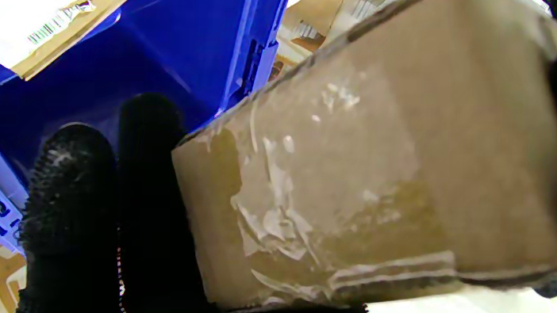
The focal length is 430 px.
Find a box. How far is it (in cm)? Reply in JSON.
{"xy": [379, 184], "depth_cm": 7.1}
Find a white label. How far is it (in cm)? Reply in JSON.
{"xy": [5, 9], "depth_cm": 25.9}
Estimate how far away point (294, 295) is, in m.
0.089
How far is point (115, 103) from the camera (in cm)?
34.4
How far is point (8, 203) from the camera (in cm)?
19.7
